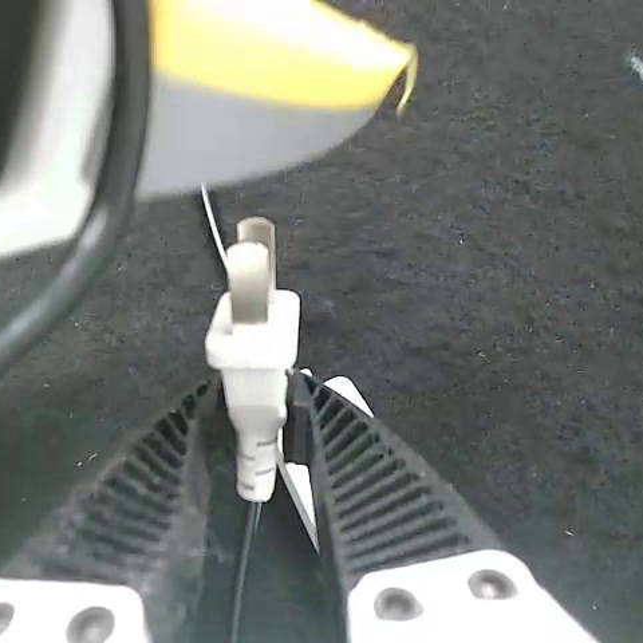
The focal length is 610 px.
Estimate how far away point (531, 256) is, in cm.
22.5
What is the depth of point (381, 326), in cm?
20.8
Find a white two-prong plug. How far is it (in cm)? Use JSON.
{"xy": [251, 340], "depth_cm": 11.3}
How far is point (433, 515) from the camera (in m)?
0.089
